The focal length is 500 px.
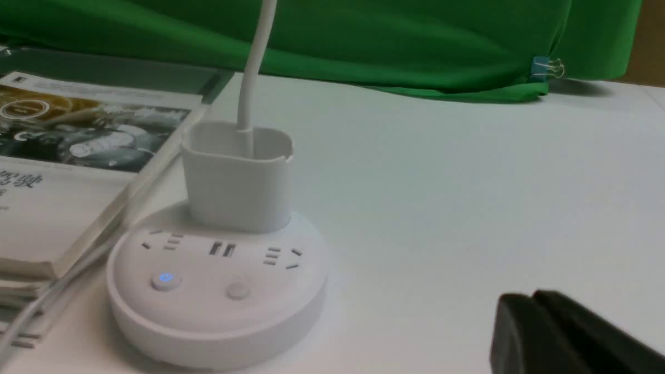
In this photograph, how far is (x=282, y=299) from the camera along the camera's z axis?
0.288 metres

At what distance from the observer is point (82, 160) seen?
379 millimetres

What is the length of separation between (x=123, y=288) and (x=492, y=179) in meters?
0.332

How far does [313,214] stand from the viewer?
40.9 cm

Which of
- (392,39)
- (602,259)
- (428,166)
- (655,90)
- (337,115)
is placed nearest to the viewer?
(602,259)

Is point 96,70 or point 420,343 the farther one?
point 96,70

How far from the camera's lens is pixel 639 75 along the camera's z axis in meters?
0.692

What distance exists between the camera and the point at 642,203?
450mm

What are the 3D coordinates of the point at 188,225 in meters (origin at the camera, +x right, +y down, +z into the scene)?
(-0.095, 0.025, 0.336)

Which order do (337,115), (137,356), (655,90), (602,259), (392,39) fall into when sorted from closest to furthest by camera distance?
(137,356)
(602,259)
(337,115)
(392,39)
(655,90)

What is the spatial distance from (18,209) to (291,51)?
399 mm

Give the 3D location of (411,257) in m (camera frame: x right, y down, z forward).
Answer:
(0.059, 0.053, 0.371)

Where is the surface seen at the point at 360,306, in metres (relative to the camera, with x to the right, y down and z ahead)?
(0.019, 0.079, 0.327)

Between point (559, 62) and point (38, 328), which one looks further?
point (559, 62)

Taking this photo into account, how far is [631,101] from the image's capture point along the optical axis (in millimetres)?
648

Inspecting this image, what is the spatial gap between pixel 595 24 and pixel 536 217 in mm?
322

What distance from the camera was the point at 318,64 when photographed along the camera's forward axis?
64.4 centimetres

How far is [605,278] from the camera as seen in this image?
1.193 feet

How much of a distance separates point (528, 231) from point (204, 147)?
263mm

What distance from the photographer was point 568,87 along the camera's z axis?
68.0 centimetres

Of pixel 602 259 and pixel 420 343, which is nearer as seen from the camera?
pixel 420 343

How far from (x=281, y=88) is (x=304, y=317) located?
38.2 cm
